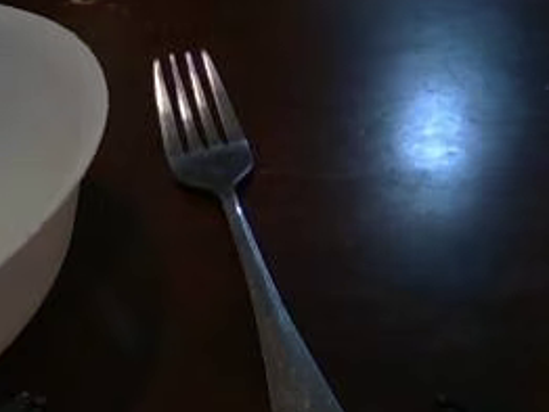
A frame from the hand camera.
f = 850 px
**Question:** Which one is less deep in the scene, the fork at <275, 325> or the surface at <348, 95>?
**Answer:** The fork at <275, 325> is in front.

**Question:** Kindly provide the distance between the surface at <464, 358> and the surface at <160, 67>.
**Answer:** Straight line: 6.3 inches.

